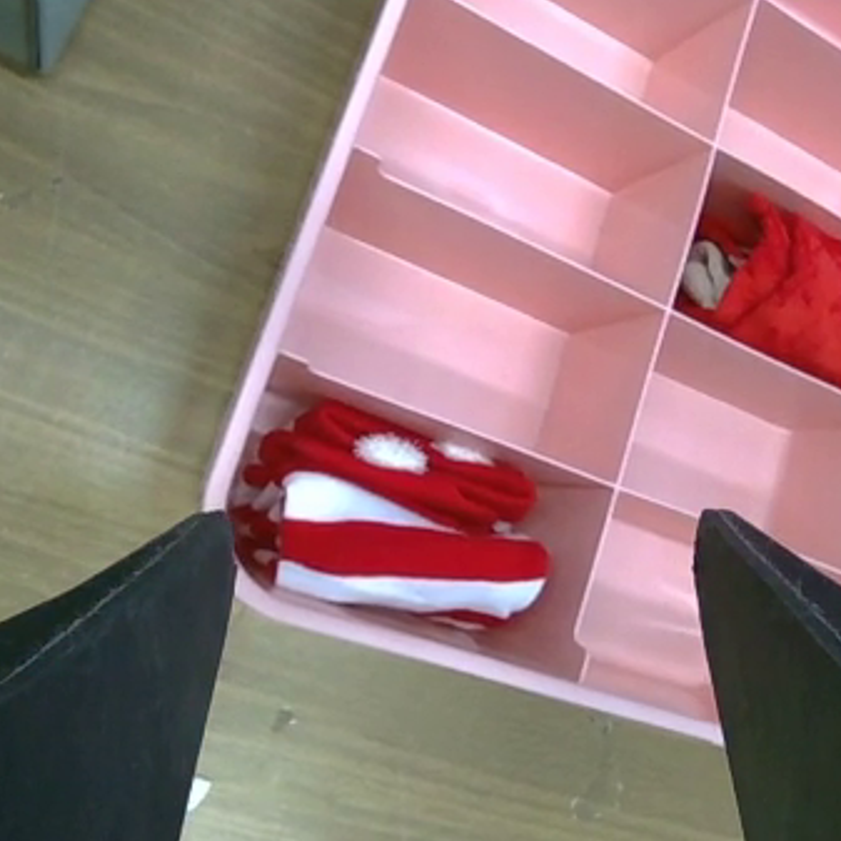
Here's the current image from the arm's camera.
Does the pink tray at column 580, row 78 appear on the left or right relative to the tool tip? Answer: Right.
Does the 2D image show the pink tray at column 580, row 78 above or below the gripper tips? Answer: Above.
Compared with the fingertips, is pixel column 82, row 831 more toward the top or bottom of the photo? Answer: Bottom.
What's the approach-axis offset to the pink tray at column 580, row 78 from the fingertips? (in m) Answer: 0.198 m.
